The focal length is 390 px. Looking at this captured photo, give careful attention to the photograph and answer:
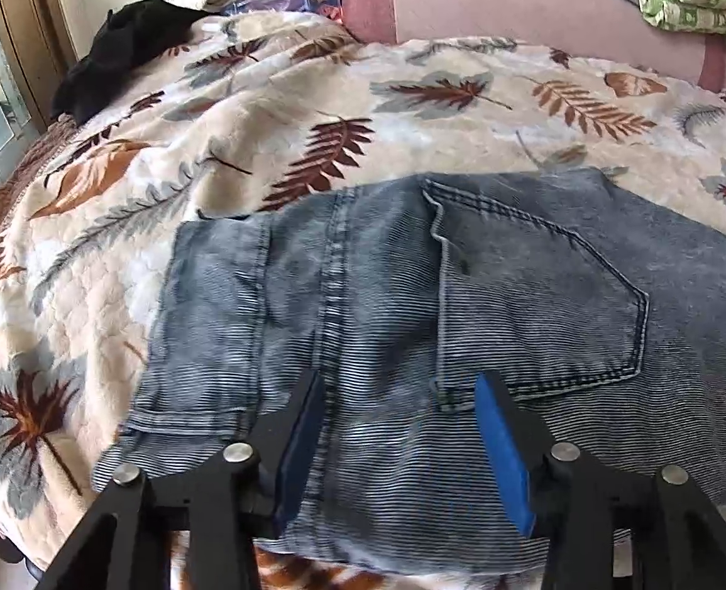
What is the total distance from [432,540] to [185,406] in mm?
109

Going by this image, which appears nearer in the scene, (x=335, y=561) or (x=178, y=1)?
(x=335, y=561)

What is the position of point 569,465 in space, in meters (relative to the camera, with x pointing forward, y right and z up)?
(0.067, 0.042, -0.037)

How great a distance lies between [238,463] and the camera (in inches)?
2.88

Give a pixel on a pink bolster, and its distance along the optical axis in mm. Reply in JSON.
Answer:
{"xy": [524, 12], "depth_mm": 474}

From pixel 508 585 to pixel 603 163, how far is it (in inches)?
13.67

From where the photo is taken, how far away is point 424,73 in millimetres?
423

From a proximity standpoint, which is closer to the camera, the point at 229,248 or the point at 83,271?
the point at 229,248

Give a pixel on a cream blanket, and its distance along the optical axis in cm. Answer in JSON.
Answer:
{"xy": [273, 125], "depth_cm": 32.8}

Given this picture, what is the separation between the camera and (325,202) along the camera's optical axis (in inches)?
8.02

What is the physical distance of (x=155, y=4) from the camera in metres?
0.485

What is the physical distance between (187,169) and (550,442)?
320 millimetres

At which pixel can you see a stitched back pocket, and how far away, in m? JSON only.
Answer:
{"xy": [538, 301], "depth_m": 0.164}

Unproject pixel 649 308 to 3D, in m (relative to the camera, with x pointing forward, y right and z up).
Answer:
(0.172, 0.158, -0.009)

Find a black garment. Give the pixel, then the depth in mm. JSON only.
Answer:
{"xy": [122, 50], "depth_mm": 472}

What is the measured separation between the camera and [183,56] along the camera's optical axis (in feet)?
1.715

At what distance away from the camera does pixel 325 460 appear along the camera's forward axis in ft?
0.430

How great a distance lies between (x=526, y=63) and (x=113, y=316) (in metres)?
0.568

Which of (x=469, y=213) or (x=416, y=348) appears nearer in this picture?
(x=416, y=348)

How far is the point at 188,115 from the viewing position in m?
0.385

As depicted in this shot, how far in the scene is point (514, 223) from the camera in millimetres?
195
